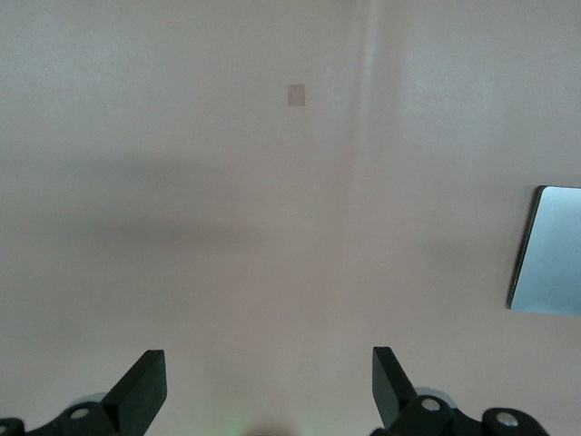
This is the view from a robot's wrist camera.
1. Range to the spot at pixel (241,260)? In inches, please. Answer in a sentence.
The distance between the lens and the spot at pixel (241,260) is 22 inches.
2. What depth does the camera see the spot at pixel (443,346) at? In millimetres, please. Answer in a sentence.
Relative to the camera, the spot at pixel (443,346) sits at a depth of 607 millimetres.
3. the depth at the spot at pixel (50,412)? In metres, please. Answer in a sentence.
The spot at pixel (50,412) appears at a camera distance of 0.65 metres.
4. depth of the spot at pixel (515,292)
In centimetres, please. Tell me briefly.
The depth of the spot at pixel (515,292) is 57 centimetres.
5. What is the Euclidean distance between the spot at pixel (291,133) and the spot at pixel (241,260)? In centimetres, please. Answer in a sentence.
The distance of the spot at pixel (291,133) from the spot at pixel (241,260) is about 21 centimetres.
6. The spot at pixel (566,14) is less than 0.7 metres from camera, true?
Yes.
